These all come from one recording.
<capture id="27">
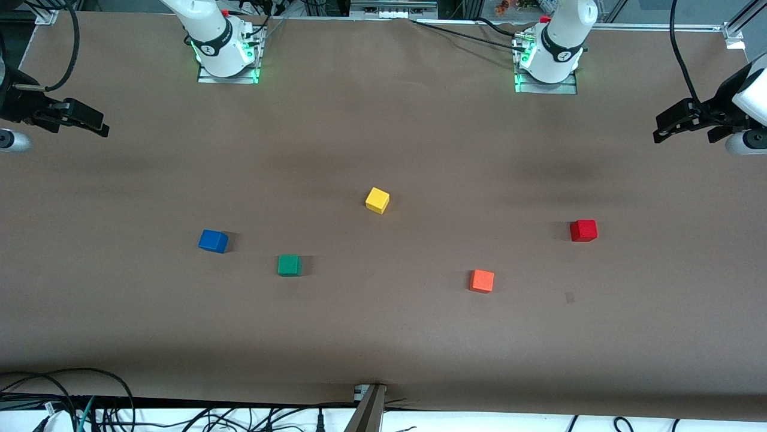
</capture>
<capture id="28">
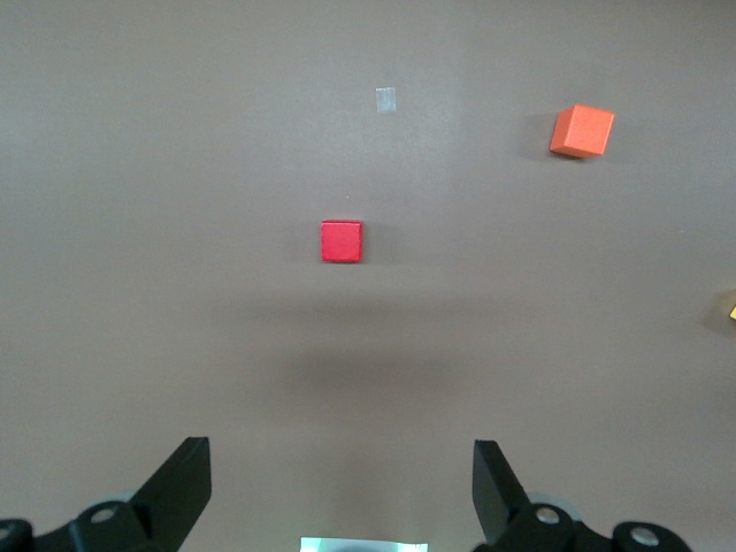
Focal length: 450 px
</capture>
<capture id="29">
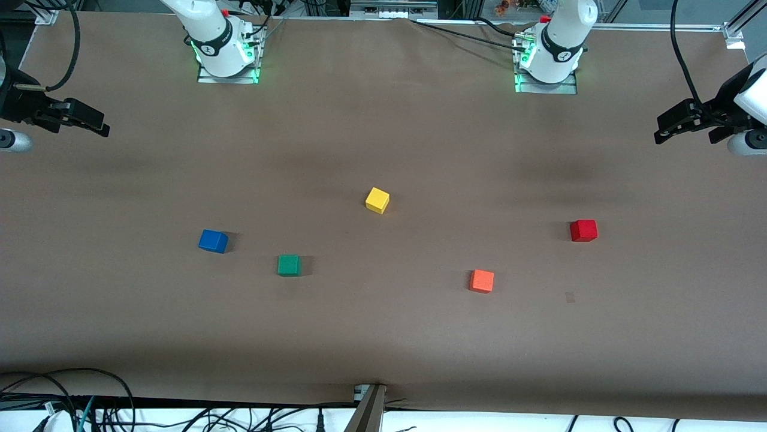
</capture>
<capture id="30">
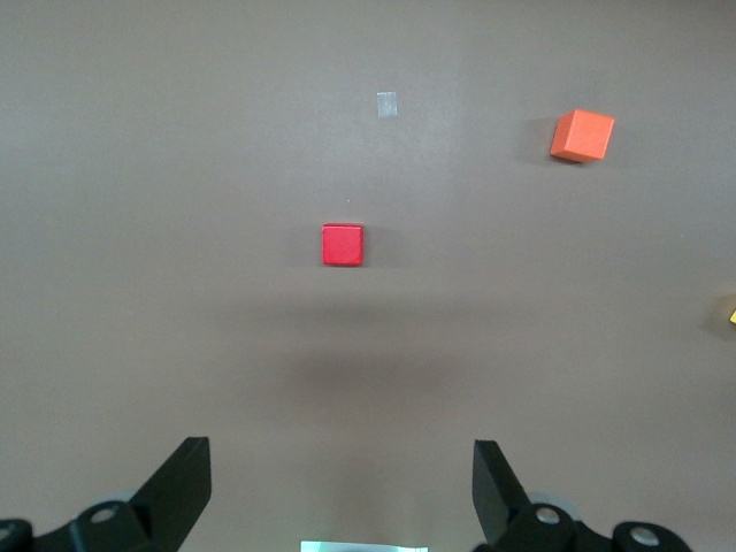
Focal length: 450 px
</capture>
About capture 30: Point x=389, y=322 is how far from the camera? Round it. 62 cm
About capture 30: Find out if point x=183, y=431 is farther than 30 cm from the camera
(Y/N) Y
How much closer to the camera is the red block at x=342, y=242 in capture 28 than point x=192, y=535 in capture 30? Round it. 13 cm
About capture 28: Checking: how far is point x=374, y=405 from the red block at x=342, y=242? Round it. 25 cm
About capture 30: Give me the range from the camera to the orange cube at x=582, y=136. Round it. 53 cm
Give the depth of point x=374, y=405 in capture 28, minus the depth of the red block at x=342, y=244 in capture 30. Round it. 9 cm
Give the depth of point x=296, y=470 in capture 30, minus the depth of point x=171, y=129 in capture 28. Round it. 9 cm
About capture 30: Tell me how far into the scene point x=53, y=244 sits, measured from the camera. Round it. 60 cm
